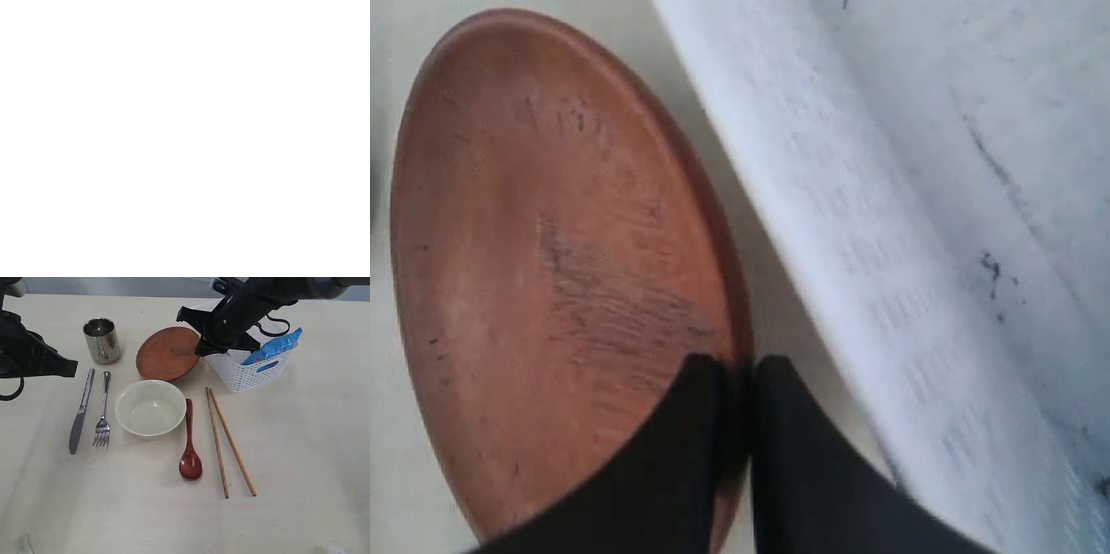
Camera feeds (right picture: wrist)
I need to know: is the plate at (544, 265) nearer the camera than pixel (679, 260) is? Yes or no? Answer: no
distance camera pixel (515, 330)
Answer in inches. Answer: approx. 6.9 in
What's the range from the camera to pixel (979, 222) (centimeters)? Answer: approx. 16.5 cm
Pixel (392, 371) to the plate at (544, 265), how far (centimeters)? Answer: approx. 13.1 cm
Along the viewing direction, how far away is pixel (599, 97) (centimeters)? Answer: approx. 13.7 cm
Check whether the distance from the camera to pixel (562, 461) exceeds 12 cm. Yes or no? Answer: yes
